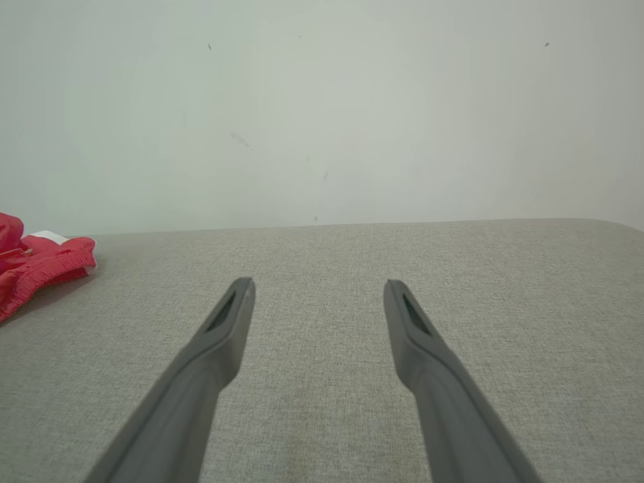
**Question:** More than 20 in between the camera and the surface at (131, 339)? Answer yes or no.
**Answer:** no

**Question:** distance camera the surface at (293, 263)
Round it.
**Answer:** 13 in

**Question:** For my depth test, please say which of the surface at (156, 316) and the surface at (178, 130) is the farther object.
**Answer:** the surface at (178, 130)

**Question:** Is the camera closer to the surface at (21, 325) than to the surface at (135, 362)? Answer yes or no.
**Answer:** no

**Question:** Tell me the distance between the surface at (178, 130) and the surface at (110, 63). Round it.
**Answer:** 6 in

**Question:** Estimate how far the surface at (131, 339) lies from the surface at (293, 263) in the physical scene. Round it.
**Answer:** 6 in

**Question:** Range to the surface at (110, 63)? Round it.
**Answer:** 23 in

